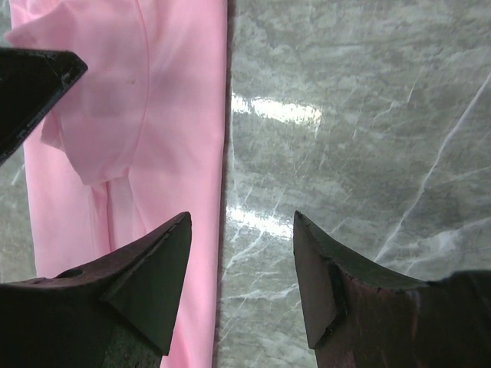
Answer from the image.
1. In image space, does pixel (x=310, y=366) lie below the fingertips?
yes
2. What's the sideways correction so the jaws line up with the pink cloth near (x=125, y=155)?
109 millimetres to the left
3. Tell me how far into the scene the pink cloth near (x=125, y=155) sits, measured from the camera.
roughly 271 millimetres
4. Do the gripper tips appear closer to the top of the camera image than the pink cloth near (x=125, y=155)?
no
